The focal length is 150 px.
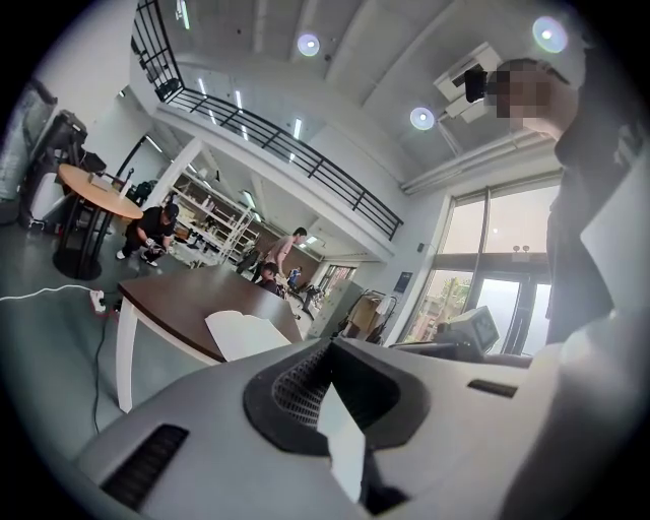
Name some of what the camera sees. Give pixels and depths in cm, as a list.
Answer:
- book (244,334): 49.0 cm

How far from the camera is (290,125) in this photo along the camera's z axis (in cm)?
460.5

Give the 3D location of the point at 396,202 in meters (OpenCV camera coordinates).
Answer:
(2.016, -1.732, 4.099)

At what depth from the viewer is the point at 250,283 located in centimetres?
136.0

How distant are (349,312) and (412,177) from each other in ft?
14.337

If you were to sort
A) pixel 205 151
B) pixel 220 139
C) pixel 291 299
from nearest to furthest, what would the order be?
pixel 220 139 → pixel 205 151 → pixel 291 299

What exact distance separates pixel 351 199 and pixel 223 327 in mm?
3724

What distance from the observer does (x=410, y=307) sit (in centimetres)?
260.8

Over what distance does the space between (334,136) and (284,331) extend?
15.402 feet

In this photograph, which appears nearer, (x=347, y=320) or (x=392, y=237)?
(x=347, y=320)

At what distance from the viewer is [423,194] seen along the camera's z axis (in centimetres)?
379.4

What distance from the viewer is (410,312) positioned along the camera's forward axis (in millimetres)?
2613

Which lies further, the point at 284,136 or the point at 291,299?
the point at 291,299

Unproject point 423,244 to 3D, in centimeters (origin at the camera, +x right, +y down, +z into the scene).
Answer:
(199.0, -36.8, 289.3)

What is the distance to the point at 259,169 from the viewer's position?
2696 millimetres

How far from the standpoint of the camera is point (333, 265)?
6.024m

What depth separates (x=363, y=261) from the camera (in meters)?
4.783

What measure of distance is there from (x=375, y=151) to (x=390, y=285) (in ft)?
12.194
